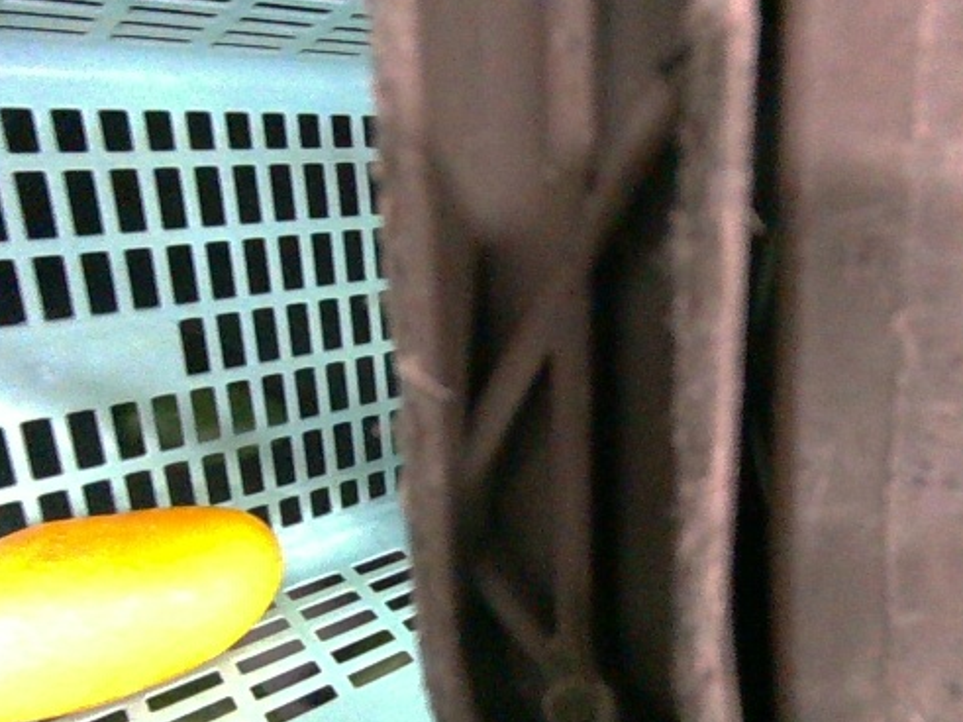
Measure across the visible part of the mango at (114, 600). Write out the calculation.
Physical size ~ 5.6 cm
Edge pixels: (102, 516), (128, 695)
Size in the image = sqrt((128 - 102)**2 + (695 - 516)**2) = 181 px
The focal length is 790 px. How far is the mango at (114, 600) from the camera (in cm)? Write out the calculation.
Distance = focal length * physical size / size in the image = 790 * 5.6 / 181 = 24.4 cm
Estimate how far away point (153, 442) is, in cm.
27.4
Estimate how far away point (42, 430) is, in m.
0.252
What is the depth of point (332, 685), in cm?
26.6
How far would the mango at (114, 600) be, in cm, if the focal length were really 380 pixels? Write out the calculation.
Distance = focal length * physical size / size in the image = 380 * 5.6 / 181 = 11.8 cm
